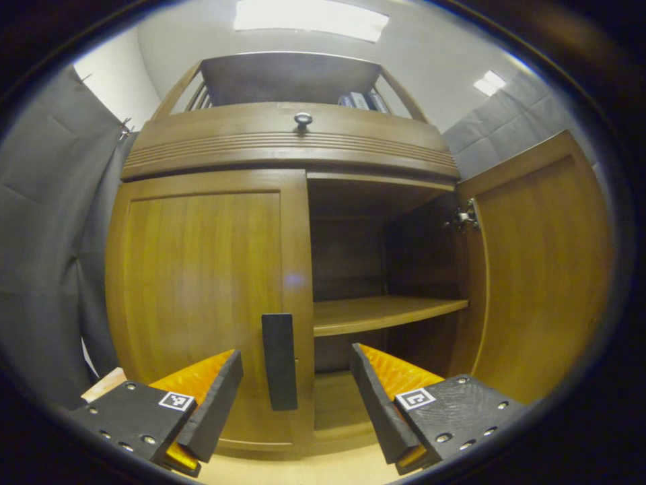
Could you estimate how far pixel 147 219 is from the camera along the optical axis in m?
0.221

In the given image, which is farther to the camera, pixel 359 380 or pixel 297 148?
pixel 297 148

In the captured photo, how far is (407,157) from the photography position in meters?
0.333

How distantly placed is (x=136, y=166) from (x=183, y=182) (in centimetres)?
11.6

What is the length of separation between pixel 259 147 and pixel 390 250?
513 mm

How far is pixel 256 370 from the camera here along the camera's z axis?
0.235 meters

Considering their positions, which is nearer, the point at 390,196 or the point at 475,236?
the point at 475,236

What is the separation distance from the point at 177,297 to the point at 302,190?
23.5 cm

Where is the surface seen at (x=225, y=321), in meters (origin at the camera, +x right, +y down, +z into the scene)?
(-0.121, 0.115, 0.236)

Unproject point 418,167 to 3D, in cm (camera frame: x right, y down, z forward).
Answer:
(17.1, -14.8, 33.2)

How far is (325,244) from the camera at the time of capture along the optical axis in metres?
0.663

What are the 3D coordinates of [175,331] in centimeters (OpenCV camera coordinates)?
(-19.0, 13.6, 21.3)

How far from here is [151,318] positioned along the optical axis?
0.204 m

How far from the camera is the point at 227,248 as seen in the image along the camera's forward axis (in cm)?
25.0

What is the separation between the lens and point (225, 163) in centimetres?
26.7

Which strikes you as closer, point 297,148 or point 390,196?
point 297,148

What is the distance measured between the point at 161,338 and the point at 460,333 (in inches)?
19.49

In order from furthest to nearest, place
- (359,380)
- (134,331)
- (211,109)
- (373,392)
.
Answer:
(211,109), (134,331), (359,380), (373,392)

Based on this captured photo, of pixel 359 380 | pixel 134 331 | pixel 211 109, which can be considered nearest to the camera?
pixel 359 380

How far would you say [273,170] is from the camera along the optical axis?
0.281 meters

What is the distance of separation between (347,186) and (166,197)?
281 mm

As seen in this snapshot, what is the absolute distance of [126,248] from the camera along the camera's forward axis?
20.6 centimetres

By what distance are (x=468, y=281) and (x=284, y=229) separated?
13.17 inches
